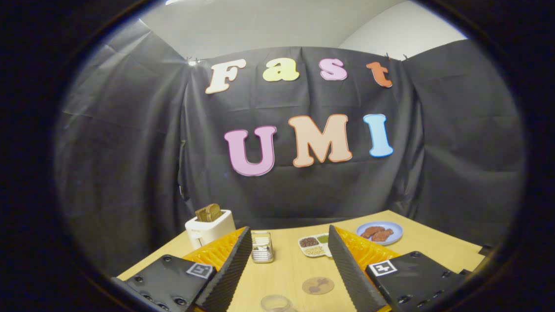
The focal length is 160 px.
distance from camera to the spot at (335, 128)? I need it in inches. Roughly is fine. Reply in plain English.
Seen from the camera, the spot at (335, 128) lies at a depth of 32 inches.
Estimate the camera's range to the spot at (245, 94). I need it in inches. Roughly is fine. Reply in plain English.
The distance from the camera to the spot at (245, 94) is 35 inches.
the depth at the spot at (249, 276)? I need it in inches. Roughly is fine. Reply in plain English.
Looking through the camera, the spot at (249, 276) is about 13 inches away.
Distance of the spot at (413, 166) from the lens? I need it in inches. Roughly is fine. Reply in plain English.
The range from the camera to the spot at (413, 166) is 32 inches.
Tell me if the spot at (256, 191) is beyond 10 inches from the camera. Return a boolean.
true
